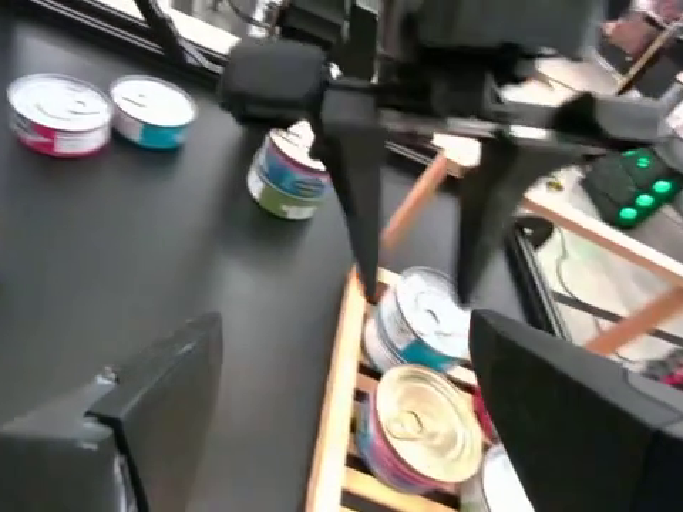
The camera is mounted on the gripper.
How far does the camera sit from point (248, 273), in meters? 0.424m
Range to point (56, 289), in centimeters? 32.5cm
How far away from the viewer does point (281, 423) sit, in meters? 0.344m
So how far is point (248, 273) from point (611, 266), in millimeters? 2829mm
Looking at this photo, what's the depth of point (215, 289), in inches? 15.5in
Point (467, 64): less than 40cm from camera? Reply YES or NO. YES
